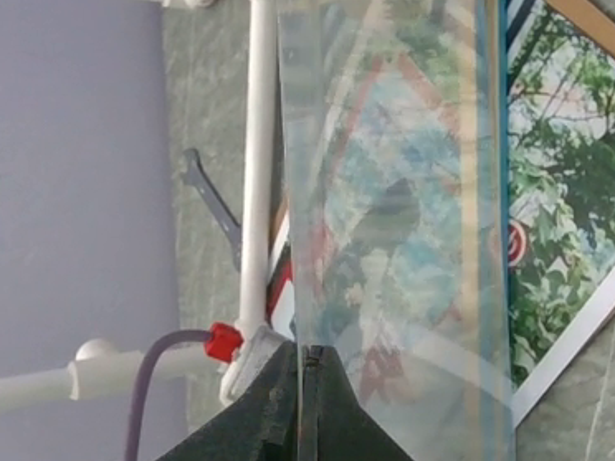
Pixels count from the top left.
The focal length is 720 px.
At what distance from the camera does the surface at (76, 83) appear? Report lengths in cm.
92.7cm

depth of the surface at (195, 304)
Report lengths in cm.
87.9cm

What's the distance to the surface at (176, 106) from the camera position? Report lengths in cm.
91.9cm

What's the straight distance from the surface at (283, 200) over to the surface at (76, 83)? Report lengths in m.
0.403m

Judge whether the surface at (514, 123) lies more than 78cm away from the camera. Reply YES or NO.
NO

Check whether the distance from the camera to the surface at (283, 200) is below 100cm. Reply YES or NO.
YES

